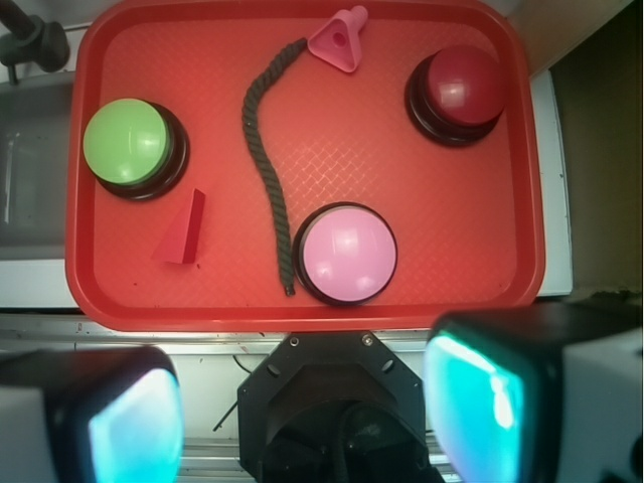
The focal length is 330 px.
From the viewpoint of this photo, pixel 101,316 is 10.5 inches away.
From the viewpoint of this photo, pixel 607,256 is 10.9 inches away.
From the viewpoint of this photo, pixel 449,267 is 11.4 inches away.
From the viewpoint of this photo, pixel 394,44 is 11.8 inches away.
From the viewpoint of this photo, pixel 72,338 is 11.2 inches away.
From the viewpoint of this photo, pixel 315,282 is 10.0 inches away.
